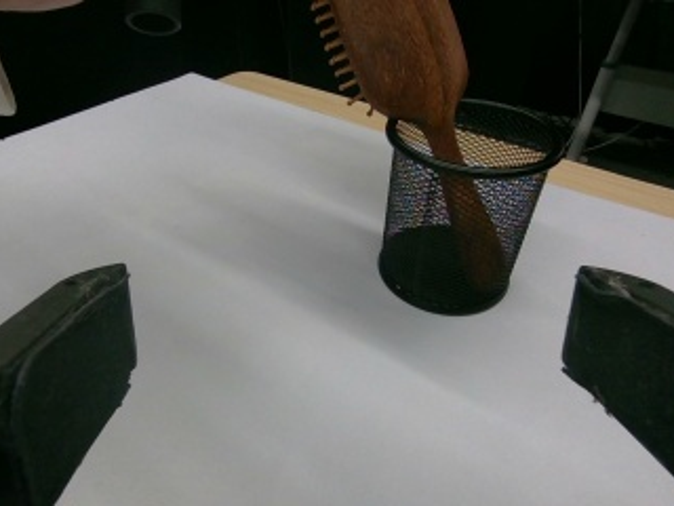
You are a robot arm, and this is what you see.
[request] Find the distance between the white table located at (209,262) and the camera. No need to be exact.
[reply] 304 millimetres
[request] Which would the camera see as farther away: pixel (523,370) or pixel (357,110)?
[reply] pixel (357,110)
[request] Measure pixel (616,351) to the white table located at (209,262), straight line. No need to be exact.
[reply] 261 millimetres
